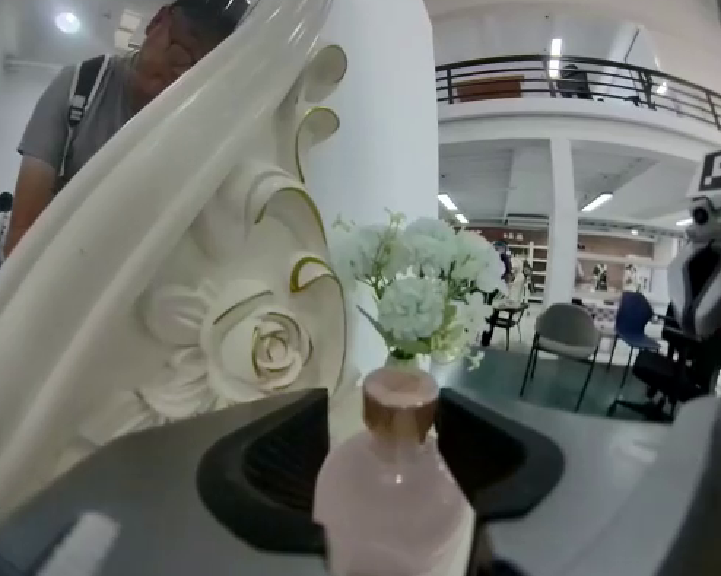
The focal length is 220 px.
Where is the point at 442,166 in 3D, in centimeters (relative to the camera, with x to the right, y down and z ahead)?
(126.2, -190.5, 302.1)

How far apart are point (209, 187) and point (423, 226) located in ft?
0.567

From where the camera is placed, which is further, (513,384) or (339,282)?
(513,384)

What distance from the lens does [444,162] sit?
9.314 feet

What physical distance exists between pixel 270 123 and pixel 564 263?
2.691 metres

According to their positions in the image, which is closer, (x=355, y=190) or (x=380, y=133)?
(x=355, y=190)

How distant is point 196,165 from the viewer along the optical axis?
0.077m

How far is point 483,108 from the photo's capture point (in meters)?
1.799

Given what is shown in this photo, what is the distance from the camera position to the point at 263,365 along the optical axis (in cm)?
11.0

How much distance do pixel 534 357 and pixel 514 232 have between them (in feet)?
9.673

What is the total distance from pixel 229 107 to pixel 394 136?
0.319m

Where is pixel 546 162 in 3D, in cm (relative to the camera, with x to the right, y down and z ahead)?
(240.6, -166.3, 206.0)

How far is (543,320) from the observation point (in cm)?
126.9

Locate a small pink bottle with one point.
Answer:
(390, 500)

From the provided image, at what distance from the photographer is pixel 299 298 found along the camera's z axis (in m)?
0.152

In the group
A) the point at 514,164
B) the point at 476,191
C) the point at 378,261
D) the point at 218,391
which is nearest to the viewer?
the point at 218,391

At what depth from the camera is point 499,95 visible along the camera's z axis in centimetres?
183.7

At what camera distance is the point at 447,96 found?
2129 mm
